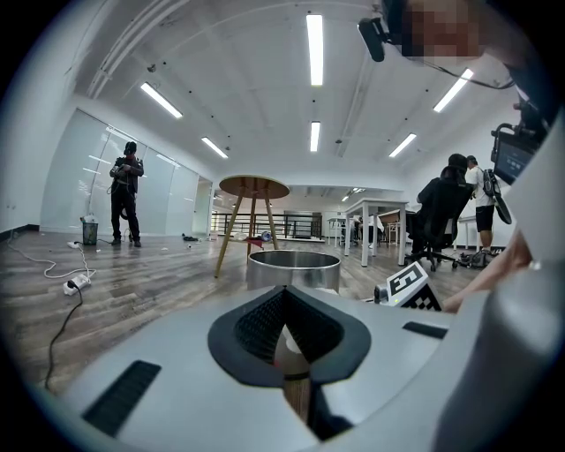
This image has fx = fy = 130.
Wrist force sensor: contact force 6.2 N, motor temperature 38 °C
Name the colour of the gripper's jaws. Black
What's the z-distance of the bin at [292, 269] from the camera (m)? 0.23 metres
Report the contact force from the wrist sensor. The contact force is 6.2 N.
How far from the camera would you say the spot at [192, 175] is (m)? 4.07 metres
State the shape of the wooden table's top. Round
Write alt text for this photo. A wide-angle gripper view of a bright indoor room with people, tables and a shiny metal container.
